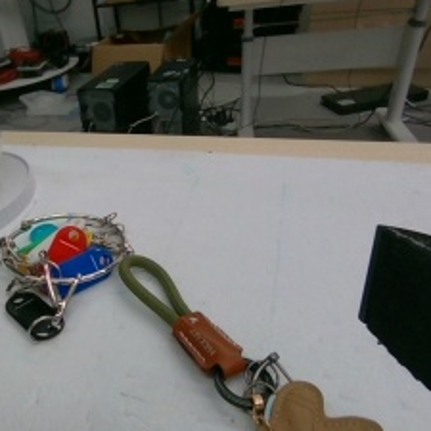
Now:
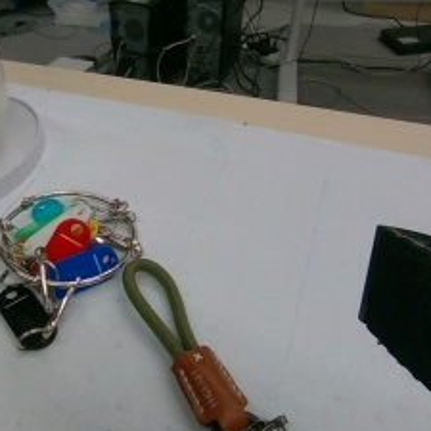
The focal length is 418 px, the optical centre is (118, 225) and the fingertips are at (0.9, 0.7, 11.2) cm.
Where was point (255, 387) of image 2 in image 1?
[248, 342]
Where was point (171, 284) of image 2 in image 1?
[162, 272]
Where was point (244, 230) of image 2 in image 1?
[220, 227]
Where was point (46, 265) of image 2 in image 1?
[50, 265]
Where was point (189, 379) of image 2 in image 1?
[188, 338]
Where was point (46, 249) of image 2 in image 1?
[48, 253]
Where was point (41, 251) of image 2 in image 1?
[44, 254]
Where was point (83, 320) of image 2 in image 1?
[87, 312]
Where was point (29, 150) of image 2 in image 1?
[22, 188]
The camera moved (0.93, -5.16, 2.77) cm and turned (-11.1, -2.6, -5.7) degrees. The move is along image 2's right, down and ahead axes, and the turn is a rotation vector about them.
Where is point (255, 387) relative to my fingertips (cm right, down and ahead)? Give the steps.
Same point in image 1: (248, 342)
Lens distortion: small
Without the rotation = (248, 342) rotated by (11.1, 2.6, 5.7) degrees = (256, 272)
Parallax in y = 272 - 387 = -115 px
Pixels from centre = 272 - 225 = 47 px
Depth = (focal length · move down - pixels from centre · move ahead) / parallax = (418 · (-5.16) - 47 · 2.77) / (-115) = (-2156.88 - 130.19) / (-115) = -2287.07 / (-115) = 19.9 cm
Right of the camera = (x - centre x) · depth / focal length = (255 - 118) · 19.9 / 418 = 6.5 cm
Down from the camera = (y - centre y) · depth / focal length = (387 - 225) · 19.9 / 418 = 7.7 cm
From the fingertips = (right, down, depth) - fingertips = (6.5, 7.7, 19.9) - (0.9, 0.7, 11.2) = (5.6, 7.0, 8.7) cm
Between the fingers? no
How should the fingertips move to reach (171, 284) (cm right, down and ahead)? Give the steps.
Same point in image 1: (162, 272)
Lens distortion: small
Without the rotation = (162, 272) rotated by (11.1, 2.6, 5.7) degrees = (180, 196)
Parallax in y = 196 - 284 = -88 px
Pixels from centre = 196 - 225 = -29 px
Depth = (focal length · move down - pixels from centre · move ahead) / parallax = (418 · (-5.16) - (-29) · 2.77) / (-88) = (-2156.88 - (-80.33)) / (-88) = -2076.55 / (-88) = 23.6 cm
Right of the camera = (x - centre x) · depth / focal length = (171 - 118) · 23.6 / 418 = 3.0 cm
Down from the camera = (y - centre y) · depth / focal length = (284 - 225) · 23.6 / 418 = 3.3 cm
From the fingertips = (right, down, depth) - fingertips = (3.0, 3.3, 23.6) - (0.9, 0.7, 11.2) = (2.1, 2.6, 12.4) cm
Between the fingers? no
